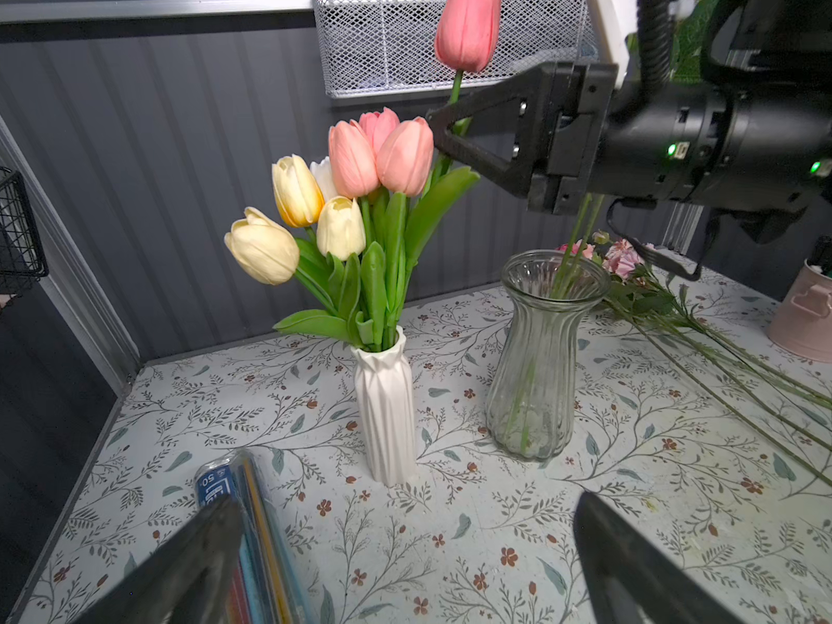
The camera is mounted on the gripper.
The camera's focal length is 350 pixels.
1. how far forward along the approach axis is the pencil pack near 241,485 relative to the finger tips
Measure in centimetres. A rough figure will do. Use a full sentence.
The gripper's remaining advance to be level with the pencil pack near 241,485 is 18cm.
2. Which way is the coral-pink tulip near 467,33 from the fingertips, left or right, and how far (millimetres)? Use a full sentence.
The horizontal offset in the image from the tool tip to the coral-pink tulip near 467,33 is 36mm to the right.
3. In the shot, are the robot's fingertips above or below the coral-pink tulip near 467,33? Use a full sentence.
The robot's fingertips appear below the coral-pink tulip near 467,33 in the shot.
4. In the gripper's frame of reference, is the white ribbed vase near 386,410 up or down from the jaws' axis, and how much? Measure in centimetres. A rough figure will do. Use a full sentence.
In the gripper's own frame, the vertical correction needed to align with the white ribbed vase near 386,410 is 14cm down.
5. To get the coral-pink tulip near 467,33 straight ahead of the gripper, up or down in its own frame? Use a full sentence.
In the tool frame, the vertical direction toward the coral-pink tulip near 467,33 is up.
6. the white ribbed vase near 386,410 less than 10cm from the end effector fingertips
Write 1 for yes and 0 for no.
0
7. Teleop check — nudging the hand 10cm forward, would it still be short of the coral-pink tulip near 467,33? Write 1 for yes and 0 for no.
1
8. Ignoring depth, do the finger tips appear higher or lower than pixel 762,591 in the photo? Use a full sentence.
The finger tips are higher in the photo.
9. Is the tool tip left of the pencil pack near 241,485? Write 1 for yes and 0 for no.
0
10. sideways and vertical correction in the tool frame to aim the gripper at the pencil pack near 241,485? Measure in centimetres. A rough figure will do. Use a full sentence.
In the gripper's own frame, pointing the fingers straight at the pencil pack near 241,485 calls for a shift of 16cm to the left and 21cm down.
